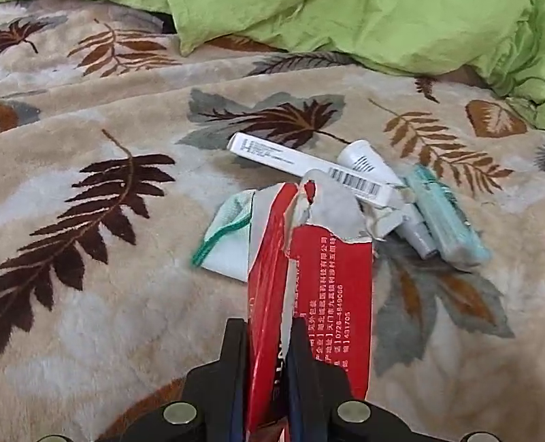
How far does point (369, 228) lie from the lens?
0.236 m

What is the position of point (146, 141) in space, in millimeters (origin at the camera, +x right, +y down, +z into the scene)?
(-92, -58, 292)

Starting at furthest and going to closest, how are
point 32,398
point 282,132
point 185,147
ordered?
point 282,132
point 185,147
point 32,398

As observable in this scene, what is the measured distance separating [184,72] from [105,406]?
320 millimetres

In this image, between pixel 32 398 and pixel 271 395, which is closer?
pixel 271 395

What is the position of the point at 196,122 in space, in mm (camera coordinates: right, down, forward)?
(-61, -79, 325)

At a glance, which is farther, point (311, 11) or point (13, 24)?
point (311, 11)

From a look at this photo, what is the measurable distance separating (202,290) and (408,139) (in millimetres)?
279

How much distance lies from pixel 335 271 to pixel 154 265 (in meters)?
0.115

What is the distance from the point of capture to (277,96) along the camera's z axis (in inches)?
15.51

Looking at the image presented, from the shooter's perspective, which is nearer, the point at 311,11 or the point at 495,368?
the point at 495,368

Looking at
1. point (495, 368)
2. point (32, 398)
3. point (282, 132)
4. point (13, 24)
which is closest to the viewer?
point (32, 398)

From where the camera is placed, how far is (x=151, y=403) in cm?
16.0

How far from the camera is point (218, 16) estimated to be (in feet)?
1.431

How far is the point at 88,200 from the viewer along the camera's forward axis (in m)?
0.237

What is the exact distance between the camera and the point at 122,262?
0.212 metres

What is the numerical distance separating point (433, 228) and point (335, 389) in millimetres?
194

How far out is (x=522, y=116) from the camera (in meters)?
0.567

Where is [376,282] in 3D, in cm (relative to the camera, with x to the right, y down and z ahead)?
(6.3, 3.7, 24.7)

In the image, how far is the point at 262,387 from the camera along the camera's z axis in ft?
0.313

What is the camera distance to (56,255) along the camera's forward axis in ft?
0.663

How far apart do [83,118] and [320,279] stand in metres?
0.238

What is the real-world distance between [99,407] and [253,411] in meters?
0.096
